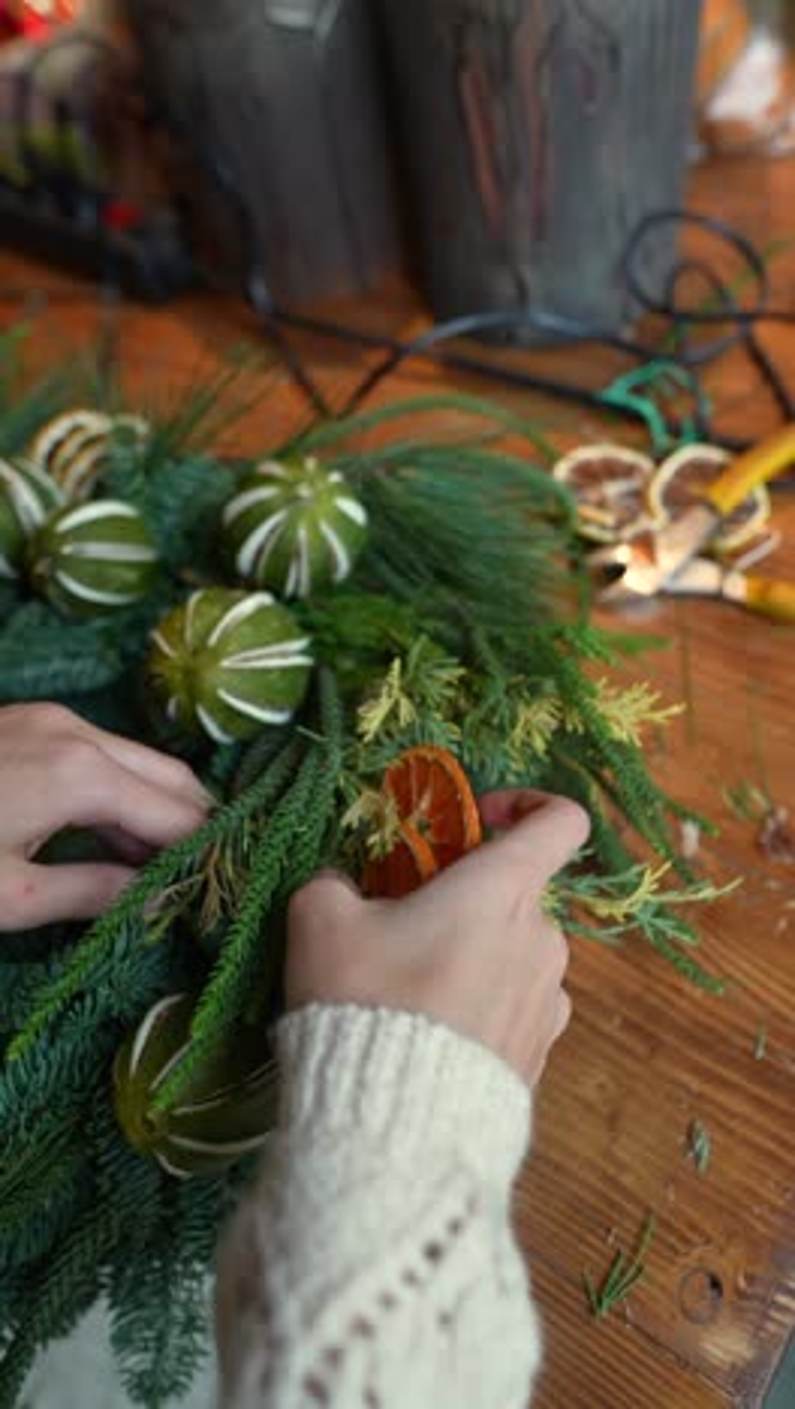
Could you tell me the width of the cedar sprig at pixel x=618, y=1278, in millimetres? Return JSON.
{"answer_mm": 17}

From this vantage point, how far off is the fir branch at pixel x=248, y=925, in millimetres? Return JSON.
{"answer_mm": 593}

